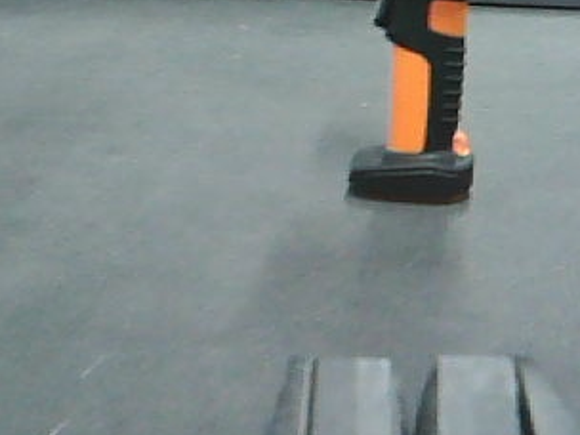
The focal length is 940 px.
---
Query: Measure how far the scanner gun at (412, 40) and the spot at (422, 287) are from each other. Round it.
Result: Estimated: 14cm.
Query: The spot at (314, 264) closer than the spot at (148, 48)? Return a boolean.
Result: true
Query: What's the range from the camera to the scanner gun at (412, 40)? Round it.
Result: I'd say 51cm.
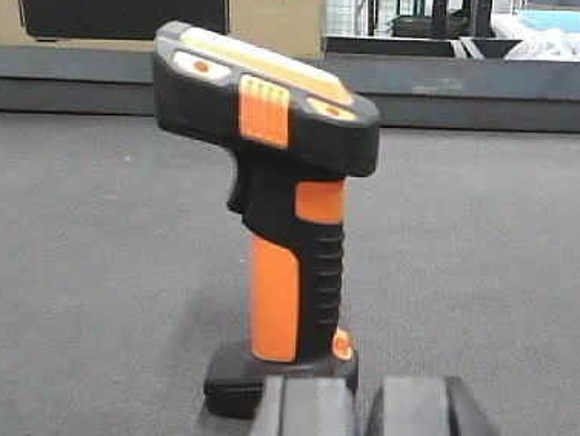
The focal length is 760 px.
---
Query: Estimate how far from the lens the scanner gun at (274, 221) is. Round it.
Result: I'd estimate 35cm.
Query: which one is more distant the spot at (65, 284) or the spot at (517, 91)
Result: Looks like the spot at (517, 91).
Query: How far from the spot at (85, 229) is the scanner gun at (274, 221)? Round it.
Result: Best guess: 31cm.
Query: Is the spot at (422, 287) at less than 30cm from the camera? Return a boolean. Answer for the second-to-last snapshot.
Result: false
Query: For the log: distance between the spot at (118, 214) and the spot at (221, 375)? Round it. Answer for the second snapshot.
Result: I'd say 30cm.
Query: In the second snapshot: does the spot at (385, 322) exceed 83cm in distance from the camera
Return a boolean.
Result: false
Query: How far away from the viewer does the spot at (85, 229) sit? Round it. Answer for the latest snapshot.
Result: Close to 62cm.
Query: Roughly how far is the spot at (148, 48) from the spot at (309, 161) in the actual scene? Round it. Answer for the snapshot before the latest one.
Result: Just about 32cm.
